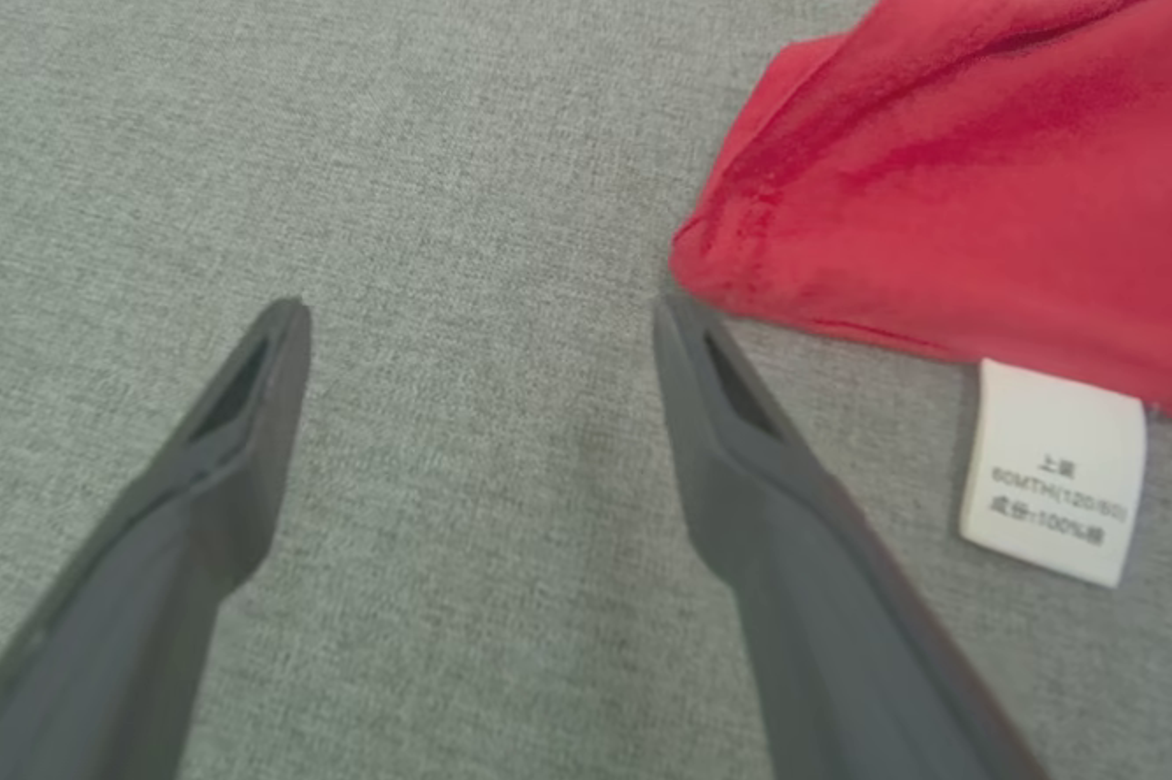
Do you know how wide the white label is?
Answer: 0.029 metres
So how far away from us is the white label in this picture?
Answer: 0.141 metres
